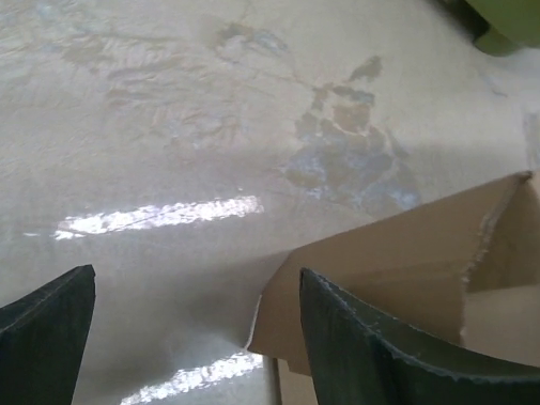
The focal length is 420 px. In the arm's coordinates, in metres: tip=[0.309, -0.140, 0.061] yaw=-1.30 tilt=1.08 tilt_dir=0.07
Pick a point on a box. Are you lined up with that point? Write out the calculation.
Box: at (460, 266)
Spot straight below the gripper: (159, 281)
Offset right in the image ≈ 0.051 m
Offset up in the image ≈ 0.001 m
Image right, in the arm's axes = (cos(yaw), sin(yaw)) = (cos(-1.30), sin(-1.30)) = (0.267, -0.964)
Image up, in the arm's axes = (-sin(yaw), cos(yaw)) = (0.964, 0.267)
Move = offset right × image right + offset up × image up = 0.051 × (0.267, -0.964) + 0.001 × (0.964, 0.267) = (0.015, -0.049) m
New position = tip + move = (0.309, -0.140) + (0.015, -0.049) = (0.324, -0.189) m
Length of the move = √(0.015² + (-0.049)²) = 0.051 m
Lined up (within 0.02 m)? 0.051 ≥ 0.02, so no
